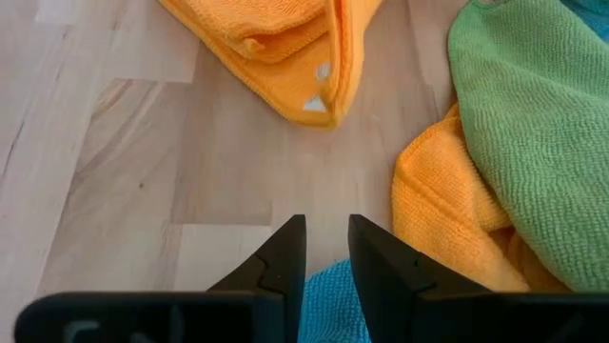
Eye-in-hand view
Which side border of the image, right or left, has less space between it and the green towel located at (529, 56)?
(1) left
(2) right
(2)
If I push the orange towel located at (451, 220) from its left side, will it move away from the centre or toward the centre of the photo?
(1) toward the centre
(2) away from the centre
(2)
